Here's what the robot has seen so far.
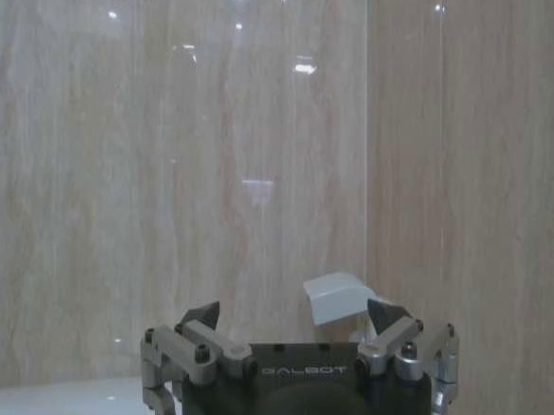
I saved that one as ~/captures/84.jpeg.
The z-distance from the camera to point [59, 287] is 0.55 m.
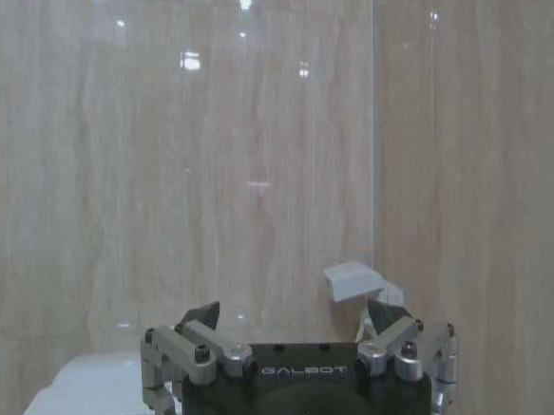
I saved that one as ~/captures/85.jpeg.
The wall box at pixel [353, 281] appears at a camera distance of 0.59 m.
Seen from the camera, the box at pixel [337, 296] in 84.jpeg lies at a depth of 0.41 m.
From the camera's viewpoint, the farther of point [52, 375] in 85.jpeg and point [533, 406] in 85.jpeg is point [52, 375] in 85.jpeg.
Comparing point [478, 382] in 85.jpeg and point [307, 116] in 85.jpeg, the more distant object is point [307, 116] in 85.jpeg.
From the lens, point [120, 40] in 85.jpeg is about 0.72 m away.
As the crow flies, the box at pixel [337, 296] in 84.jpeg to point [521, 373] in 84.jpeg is 0.20 m.
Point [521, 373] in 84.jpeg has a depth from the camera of 0.27 m.
